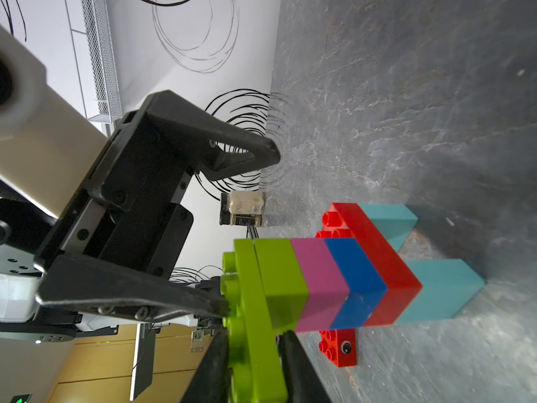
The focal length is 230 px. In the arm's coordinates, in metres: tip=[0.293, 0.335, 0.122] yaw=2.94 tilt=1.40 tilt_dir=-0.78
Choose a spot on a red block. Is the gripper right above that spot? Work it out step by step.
Red block: pixel (339, 341)
Spot straight below the gripper: (479, 319)
Error right in the picture ~ -0.105 m
Error up in the picture ~ -0.052 m
Picture right, in the arm's axes = (cos(yaw), sin(yaw)) = (cos(2.94), sin(2.94)) = (-0.980, 0.200)
Picture up, in the arm's axes = (-sin(yaw), cos(yaw)) = (-0.200, -0.980)
Move = error right * picture right + error up * picture up = -0.105 * (-0.980, 0.200) + (-0.052) * (-0.200, -0.980) = (0.113, 0.030) m
Goal = tip + move = (0.293, 0.335) + (0.113, 0.030) = (0.406, 0.365) m
Length of the move = sqrt(0.113**2 + 0.030**2) = 0.117 m
Lined up (within 0.02 m)? 0.117 >= 0.02, so no
